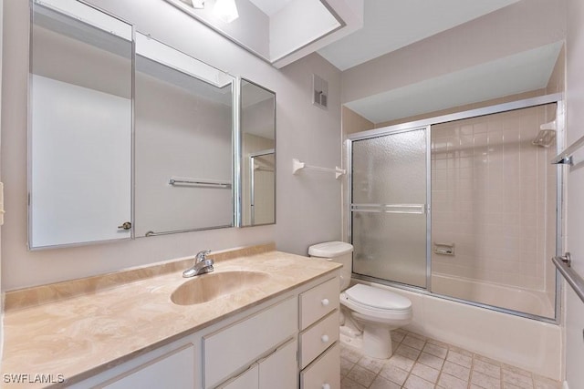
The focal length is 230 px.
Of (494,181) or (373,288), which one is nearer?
(373,288)

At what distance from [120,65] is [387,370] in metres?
2.32

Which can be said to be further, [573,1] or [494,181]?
[494,181]

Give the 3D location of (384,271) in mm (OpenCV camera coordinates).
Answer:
(922, 763, 2330)

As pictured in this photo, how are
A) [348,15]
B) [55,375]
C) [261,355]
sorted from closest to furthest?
[55,375], [261,355], [348,15]

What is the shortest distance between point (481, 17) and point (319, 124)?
1375 mm

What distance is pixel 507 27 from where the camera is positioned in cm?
162

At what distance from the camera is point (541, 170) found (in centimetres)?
211

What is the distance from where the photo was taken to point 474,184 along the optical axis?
244 centimetres

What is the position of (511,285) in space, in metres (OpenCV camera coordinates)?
(2.06, 0.86, 2.20)

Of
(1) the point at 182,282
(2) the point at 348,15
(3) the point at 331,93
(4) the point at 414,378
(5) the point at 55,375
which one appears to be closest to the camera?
(5) the point at 55,375

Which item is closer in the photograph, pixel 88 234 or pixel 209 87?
pixel 88 234

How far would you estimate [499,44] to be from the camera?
5.41ft

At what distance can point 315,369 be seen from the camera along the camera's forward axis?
43.9 inches

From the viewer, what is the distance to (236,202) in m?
1.47

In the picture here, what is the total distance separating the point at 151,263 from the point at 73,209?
0.37 metres

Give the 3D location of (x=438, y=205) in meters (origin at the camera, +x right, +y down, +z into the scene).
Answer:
(1.60, 0.12, 2.56)

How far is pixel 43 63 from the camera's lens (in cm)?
84

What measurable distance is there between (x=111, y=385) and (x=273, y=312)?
0.51 m

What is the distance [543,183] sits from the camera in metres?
2.12

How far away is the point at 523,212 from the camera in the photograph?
2.19 meters

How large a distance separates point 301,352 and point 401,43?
2.40 metres

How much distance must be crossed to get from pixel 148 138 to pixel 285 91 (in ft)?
3.51
